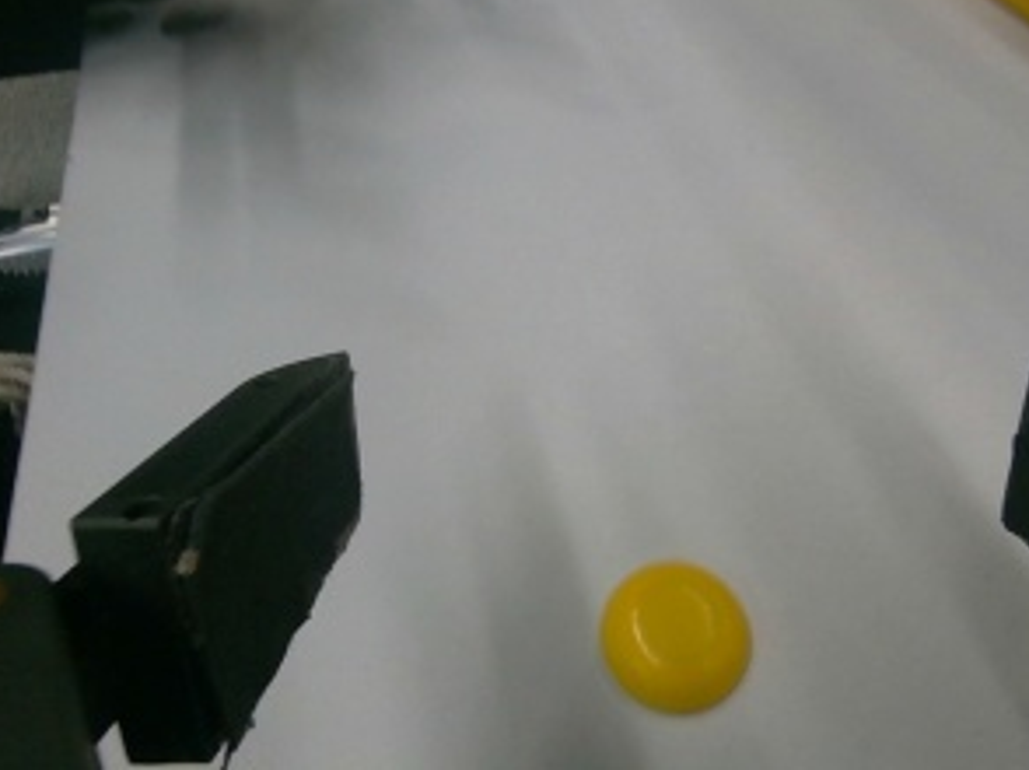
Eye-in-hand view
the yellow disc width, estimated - 1 inch
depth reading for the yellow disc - 6 inches
